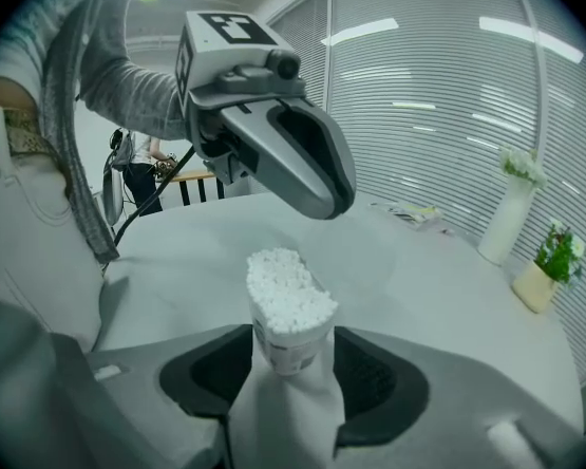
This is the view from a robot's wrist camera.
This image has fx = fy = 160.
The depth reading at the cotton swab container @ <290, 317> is 8.5 cm.
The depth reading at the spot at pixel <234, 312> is 15.4 cm.
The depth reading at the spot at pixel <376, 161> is 76.8 cm.
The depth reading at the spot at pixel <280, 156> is 9.0 cm.
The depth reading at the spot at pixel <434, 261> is 25.3 cm.
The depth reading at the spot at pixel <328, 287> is 19.3 cm.
